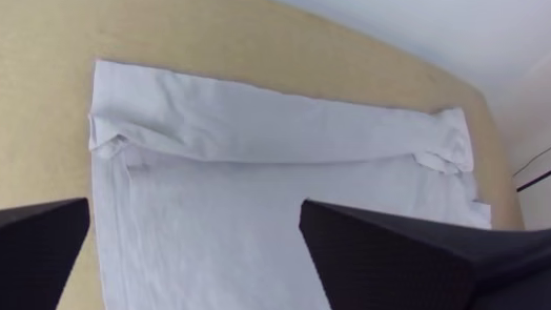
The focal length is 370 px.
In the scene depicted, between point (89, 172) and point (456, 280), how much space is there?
28.2 centimetres

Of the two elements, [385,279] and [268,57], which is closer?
[385,279]

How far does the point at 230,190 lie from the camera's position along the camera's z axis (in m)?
0.338

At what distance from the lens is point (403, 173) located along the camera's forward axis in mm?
504

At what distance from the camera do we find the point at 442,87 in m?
0.720

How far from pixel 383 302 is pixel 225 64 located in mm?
364

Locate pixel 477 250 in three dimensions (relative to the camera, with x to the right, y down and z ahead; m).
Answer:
(0.036, 0.017, 0.055)

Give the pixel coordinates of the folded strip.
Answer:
[261,121]

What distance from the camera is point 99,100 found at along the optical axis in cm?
29.7

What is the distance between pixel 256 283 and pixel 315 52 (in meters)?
0.333

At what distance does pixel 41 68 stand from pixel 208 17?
217mm

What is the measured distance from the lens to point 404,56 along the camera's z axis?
0.675 meters

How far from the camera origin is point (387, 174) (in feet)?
1.577

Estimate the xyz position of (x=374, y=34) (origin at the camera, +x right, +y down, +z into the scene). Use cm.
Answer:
(20.3, -22.8, 66.8)

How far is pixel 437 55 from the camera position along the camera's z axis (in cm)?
77.3

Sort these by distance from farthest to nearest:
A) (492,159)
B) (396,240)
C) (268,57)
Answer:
(492,159)
(268,57)
(396,240)

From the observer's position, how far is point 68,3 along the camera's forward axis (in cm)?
31.7

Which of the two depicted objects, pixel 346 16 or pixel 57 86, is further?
pixel 346 16
